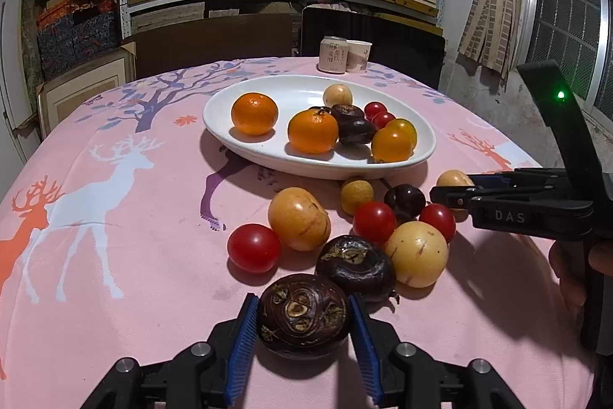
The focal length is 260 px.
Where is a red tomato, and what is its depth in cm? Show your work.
Pixel: (253, 247)
Opposite edges: (230, 236), (277, 259)
Span in pixels = sqrt((277 - 230)**2 + (259 - 236)**2) = 52 px
Physical span ~ 3.0 cm
Depth = focal length * physical span / span in pixels = 260 * 3.0 / 52 = 15.0 cm
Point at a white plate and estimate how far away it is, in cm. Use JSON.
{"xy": [293, 93], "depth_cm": 33.5}
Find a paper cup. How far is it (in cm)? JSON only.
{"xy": [359, 49], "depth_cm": 49.0}
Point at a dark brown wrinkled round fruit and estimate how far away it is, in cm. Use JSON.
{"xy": [305, 315], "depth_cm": 10.3}
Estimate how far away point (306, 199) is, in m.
0.153
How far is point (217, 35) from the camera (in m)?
0.970
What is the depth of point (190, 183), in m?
0.207
